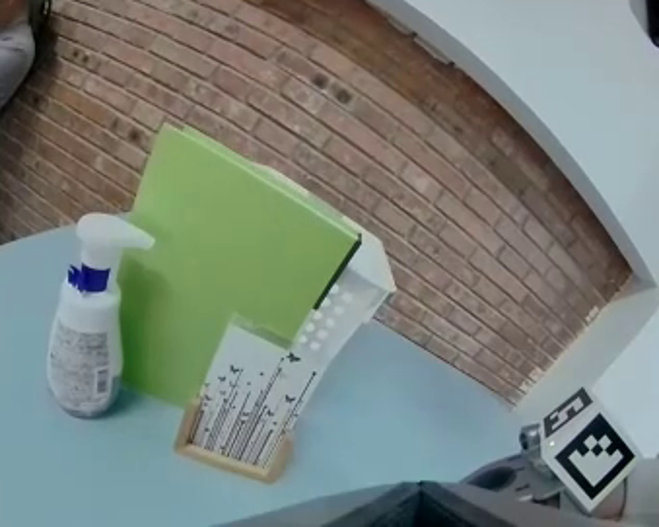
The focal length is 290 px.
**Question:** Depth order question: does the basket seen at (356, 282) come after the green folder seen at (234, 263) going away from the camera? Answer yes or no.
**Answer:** Yes.

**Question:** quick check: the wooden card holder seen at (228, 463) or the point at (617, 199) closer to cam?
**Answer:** The wooden card holder seen at (228, 463), I think.

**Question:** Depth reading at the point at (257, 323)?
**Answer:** The point at (257, 323) sits about 24.3cm away.

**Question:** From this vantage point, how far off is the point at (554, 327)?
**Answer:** It's 78.7cm away.

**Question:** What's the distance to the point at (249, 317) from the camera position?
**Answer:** 24.1cm.

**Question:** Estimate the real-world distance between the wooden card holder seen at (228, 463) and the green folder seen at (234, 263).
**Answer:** Roughly 18.7cm in a straight line.

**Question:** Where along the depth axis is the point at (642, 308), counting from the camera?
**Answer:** It's roughly 59.5cm from the lens.

